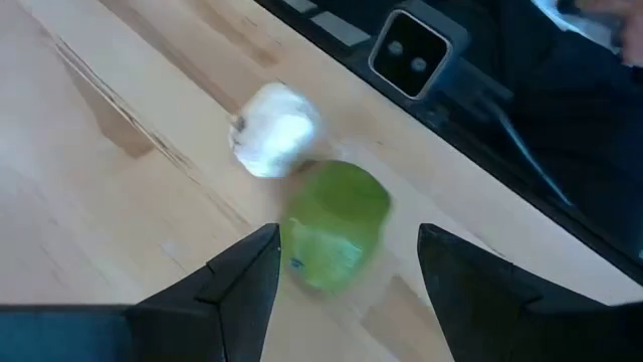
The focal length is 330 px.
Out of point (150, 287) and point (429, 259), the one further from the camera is point (150, 287).
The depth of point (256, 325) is eight centimetres.
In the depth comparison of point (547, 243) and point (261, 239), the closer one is point (261, 239).
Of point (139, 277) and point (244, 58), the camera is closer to point (139, 277).
